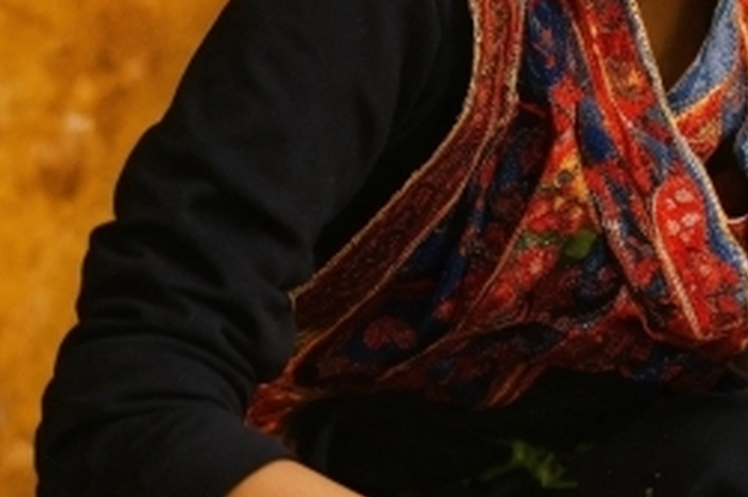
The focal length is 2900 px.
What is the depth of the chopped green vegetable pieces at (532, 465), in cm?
256.8
